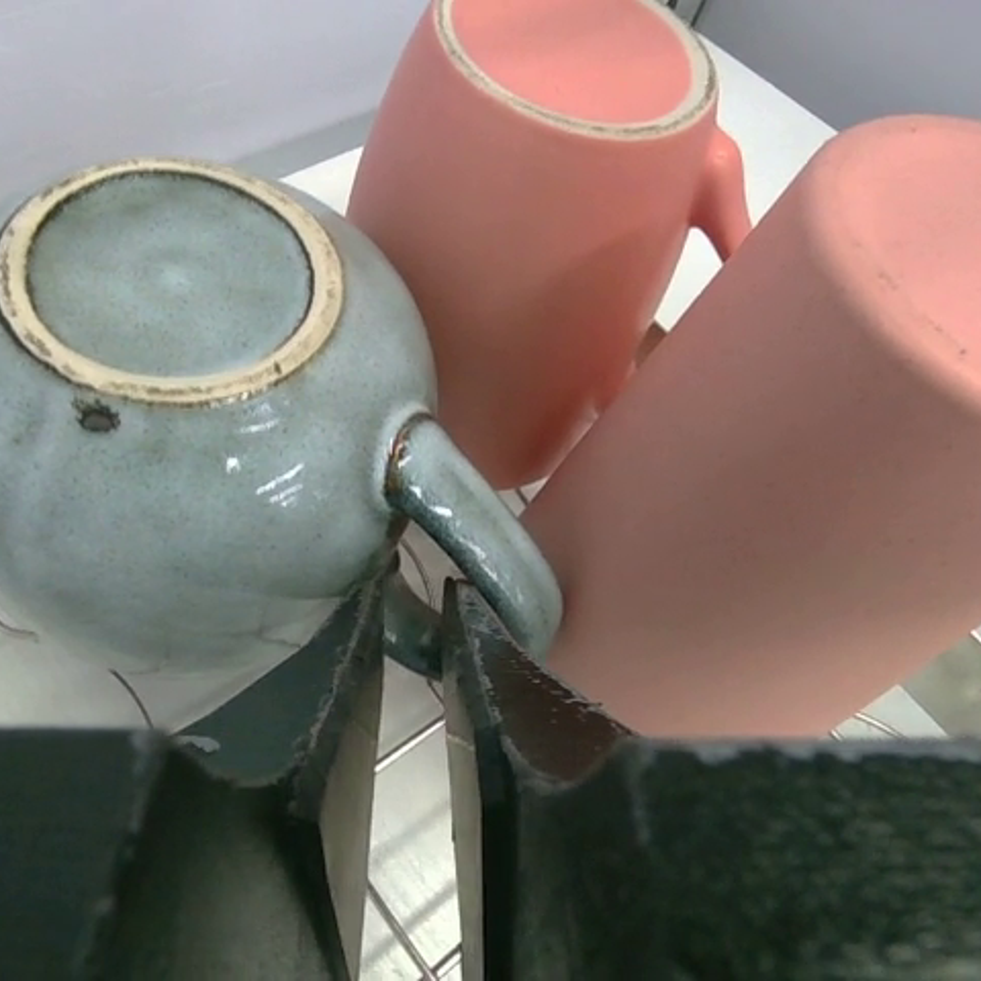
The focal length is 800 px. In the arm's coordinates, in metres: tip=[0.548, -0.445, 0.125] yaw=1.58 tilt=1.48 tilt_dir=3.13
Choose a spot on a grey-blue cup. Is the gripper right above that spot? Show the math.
Grey-blue cup: at (162, 383)
Where the gripper would land: (416, 595)
Gap right in the image ≈ -0.044 m
Gap up in the image ≈ 0.006 m
Image right, in the arm's axes = (cos(yaw), sin(yaw)) = (cos(1.58), sin(1.58)) = (-0.009, 1.000)
Image up, in the arm's axes = (-sin(yaw), cos(yaw)) = (-1.000, -0.009)
Move = gap right · image right + gap up · image up = -0.044 · (-0.009, 1.000) + 0.006 · (-1.000, -0.009) = (-0.006, -0.044) m
Target = tip + move = (0.548, -0.445) + (-0.006, -0.044) = (0.542, -0.489) m
Length of the move = √((-0.006)² + (-0.044)²) = 0.044 m
Lined up (within 0.02 m)? 0.044 ≥ 0.02, so no
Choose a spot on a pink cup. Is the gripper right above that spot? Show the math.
Pink cup: at (544, 158)
Where the gripper would land: (416, 595)
Gap right in the image ≈ 0.011 m
Gap up in the image ≈ 0.055 m
Image right, in the arm's axes = (cos(yaw), sin(yaw)) = (cos(1.58), sin(1.58)) = (-0.009, 1.000)
Image up, in the arm's axes = (-sin(yaw), cos(yaw)) = (-1.000, -0.009)
Move = gap right · image right + gap up · image up = 0.011 · (-0.009, 1.000) + 0.055 · (-1.000, -0.009) = (-0.055, 0.011) m
Target = tip + move = (0.548, -0.445) + (-0.055, 0.011) = (0.493, -0.434) m
Length of the move = √((-0.055)² + 0.011²) = 0.056 m
Lined up (within 0.02 m)? 0.056 ≥ 0.02, so no
